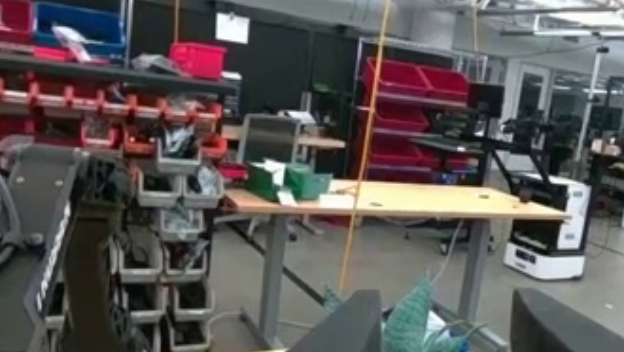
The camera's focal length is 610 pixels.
In this image, which is closer: point <201, 239> or point <502, 171>? Answer: point <201, 239>
Point <252, 27> — depth? Use metres. Just the number. Answer: 5.2
Identify the one closer to the camera: point <420, 137> or point <218, 284>. Answer: point <218, 284>
